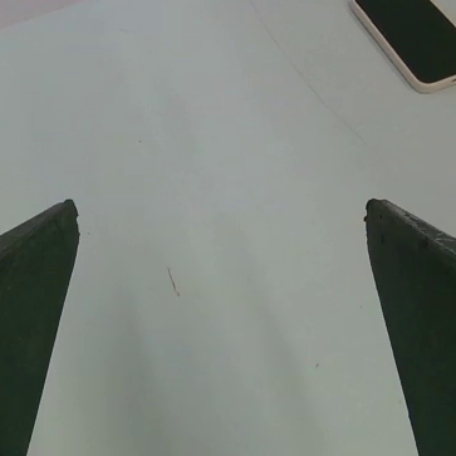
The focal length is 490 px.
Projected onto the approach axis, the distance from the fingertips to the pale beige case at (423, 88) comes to 25.7 centimeters.
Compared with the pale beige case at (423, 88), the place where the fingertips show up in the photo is lower.
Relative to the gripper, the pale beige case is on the right.
